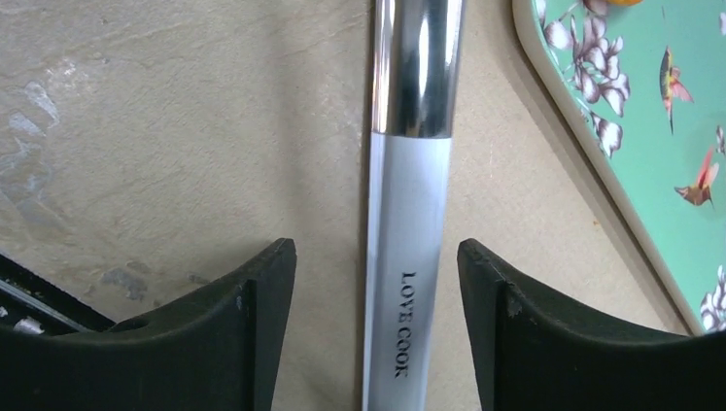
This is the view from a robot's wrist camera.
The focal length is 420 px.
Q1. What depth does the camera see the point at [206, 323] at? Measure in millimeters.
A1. ~79 mm

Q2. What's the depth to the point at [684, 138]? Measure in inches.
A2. ~11.5 in

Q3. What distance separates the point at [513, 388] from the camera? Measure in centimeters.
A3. ~8.8 cm

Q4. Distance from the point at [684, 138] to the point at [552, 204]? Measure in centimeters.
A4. ~15.0 cm

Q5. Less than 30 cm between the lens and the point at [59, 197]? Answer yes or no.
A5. Yes

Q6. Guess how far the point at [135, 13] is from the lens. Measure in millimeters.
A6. ~128 mm

